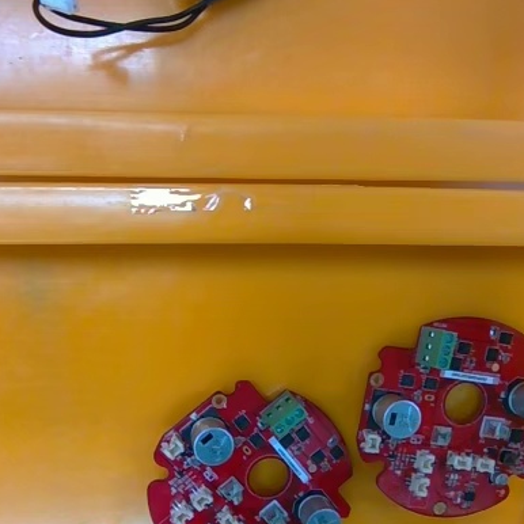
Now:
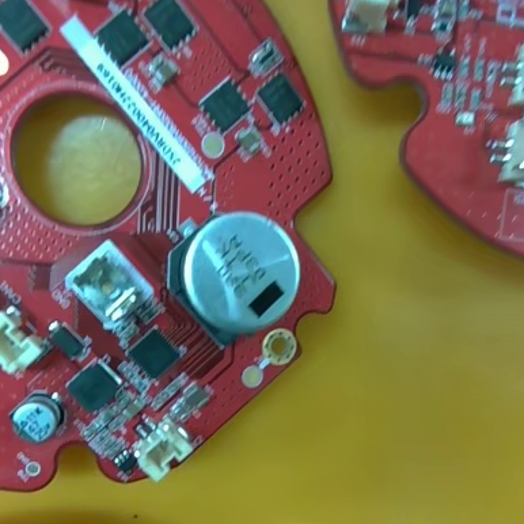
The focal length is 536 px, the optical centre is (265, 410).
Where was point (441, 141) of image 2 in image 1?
[389, 478]
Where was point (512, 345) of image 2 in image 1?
[416, 523]
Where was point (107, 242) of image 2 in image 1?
[274, 500]
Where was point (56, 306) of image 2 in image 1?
[255, 521]
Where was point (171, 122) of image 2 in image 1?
[299, 463]
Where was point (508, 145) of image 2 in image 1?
[411, 480]
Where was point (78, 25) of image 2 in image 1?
[273, 438]
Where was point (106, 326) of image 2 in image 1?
out of view
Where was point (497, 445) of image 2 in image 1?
out of view
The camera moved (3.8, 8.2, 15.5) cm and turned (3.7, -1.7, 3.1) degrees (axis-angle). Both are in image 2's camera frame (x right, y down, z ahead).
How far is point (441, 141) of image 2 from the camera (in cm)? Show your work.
Same point in image 1: (389, 478)
Lens distortion: small
Corrected for the turn = (389, 478) rotated by (-3.7, 1.7, -3.1) degrees = (412, 507)
Shift in y = 507 - 141 = 366 px
Pixels from centre = 507 - 410 = 97 px
Depth = (focal length * move down - pixels from centre * move ahead) / shift = (536 * 8.2 - 97 * 15.5) / 366 = (4395.2 - 1503.5) / 366 = 2891.7 / 366 = 7.9 cm
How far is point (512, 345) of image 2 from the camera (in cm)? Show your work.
Same point in image 1: (416, 523)
Lens distortion: small
Corrected for the turn = (416, 523) rotated by (-3.7, 1.7, -3.1) degrees = (443, 552)
Shift in y = 552 - 345 = 207 px
Pixels from centre = 552 - 410 = 142 px
Depth = (focal length * move down - pixels from centre * move ahead) / shift = (536 * 8.2 - 142 * 15.5) / 207 = (4395.2 - 2201) / 207 = 2194.2 / 207 = 10.6 cm
